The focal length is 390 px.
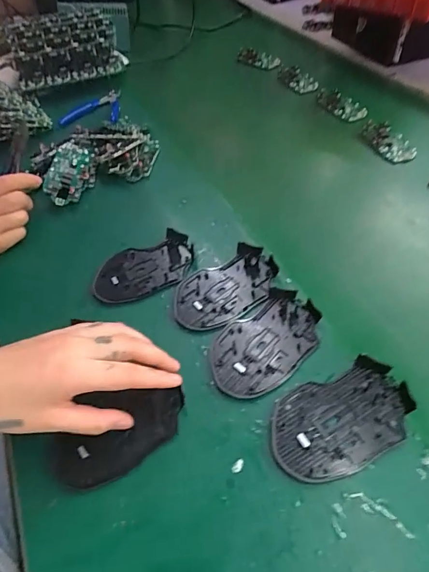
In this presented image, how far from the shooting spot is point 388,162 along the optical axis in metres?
0.535

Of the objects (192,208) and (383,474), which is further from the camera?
(192,208)

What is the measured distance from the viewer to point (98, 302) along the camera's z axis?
0.409 metres

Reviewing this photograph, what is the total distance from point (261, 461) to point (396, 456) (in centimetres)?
10.2

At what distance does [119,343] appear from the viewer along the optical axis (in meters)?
0.300

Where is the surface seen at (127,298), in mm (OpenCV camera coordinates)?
(-92, 14, 411)

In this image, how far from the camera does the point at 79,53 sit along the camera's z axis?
0.731 m

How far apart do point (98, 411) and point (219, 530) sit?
122 millimetres

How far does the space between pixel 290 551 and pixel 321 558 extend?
0.021 m

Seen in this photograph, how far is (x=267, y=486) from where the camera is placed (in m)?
0.288

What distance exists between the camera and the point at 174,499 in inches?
11.27

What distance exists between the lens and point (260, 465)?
29.7 cm

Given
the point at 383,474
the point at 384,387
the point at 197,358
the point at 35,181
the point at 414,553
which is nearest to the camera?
the point at 414,553

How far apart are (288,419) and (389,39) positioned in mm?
688

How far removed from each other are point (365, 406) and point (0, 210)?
439mm

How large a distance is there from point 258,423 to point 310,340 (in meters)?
0.090

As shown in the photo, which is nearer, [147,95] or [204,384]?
[204,384]

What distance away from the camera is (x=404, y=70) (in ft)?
2.332

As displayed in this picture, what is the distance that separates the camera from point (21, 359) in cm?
27.3

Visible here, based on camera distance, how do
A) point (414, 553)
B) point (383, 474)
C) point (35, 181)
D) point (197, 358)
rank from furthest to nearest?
point (35, 181) > point (197, 358) > point (383, 474) > point (414, 553)

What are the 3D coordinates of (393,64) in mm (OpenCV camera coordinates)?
(328, -406, 710)

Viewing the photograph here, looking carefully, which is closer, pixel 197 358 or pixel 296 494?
pixel 296 494

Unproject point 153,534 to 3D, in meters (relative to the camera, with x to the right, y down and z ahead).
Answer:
(-0.043, 0.176, 0.275)
